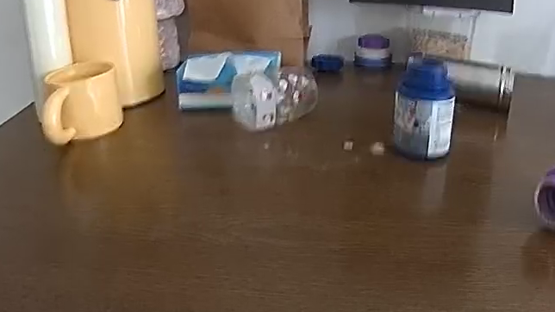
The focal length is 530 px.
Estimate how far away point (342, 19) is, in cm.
86.5
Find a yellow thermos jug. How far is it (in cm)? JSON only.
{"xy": [110, 8], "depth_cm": 62.9}
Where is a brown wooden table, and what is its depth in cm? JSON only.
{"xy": [199, 271], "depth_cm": 37.7}
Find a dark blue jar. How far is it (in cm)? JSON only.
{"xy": [425, 109], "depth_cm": 51.1}
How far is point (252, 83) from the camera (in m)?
0.582
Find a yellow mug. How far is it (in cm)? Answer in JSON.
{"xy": [80, 102], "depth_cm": 58.2}
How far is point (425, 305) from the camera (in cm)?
33.9
